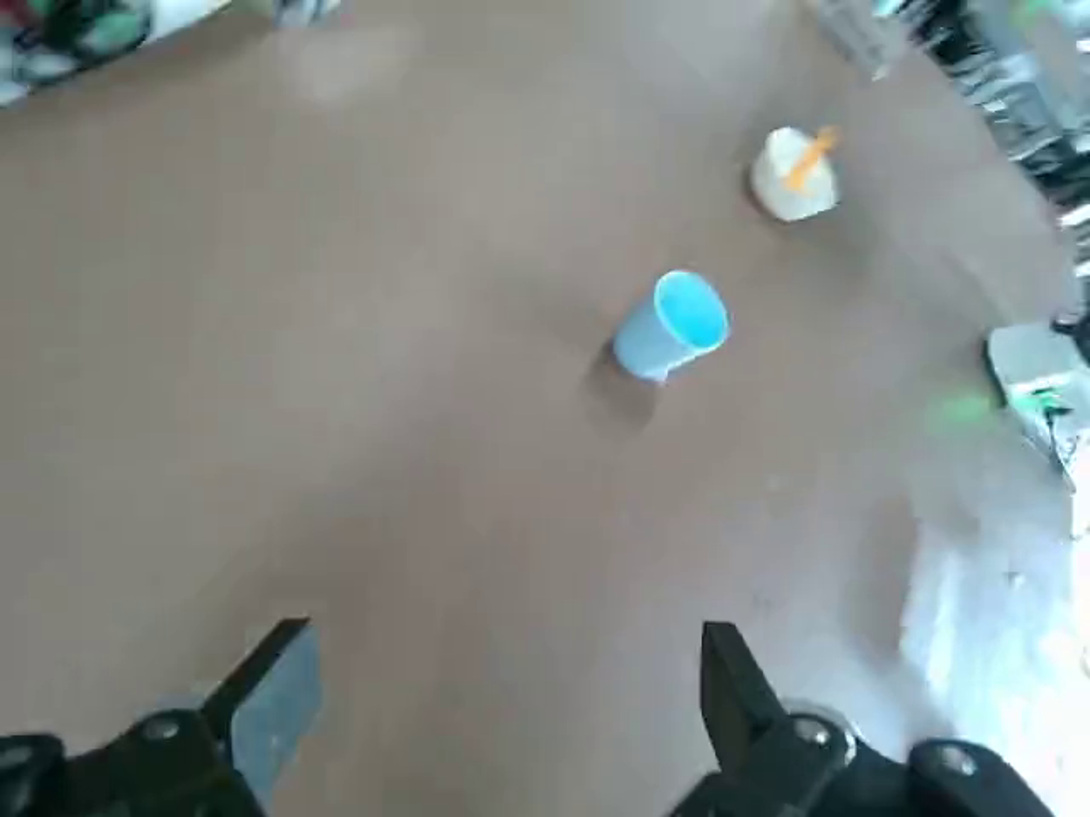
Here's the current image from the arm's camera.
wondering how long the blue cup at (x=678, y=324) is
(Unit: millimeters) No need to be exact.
106
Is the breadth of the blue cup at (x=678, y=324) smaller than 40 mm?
nope
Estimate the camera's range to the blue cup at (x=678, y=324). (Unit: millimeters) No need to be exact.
598
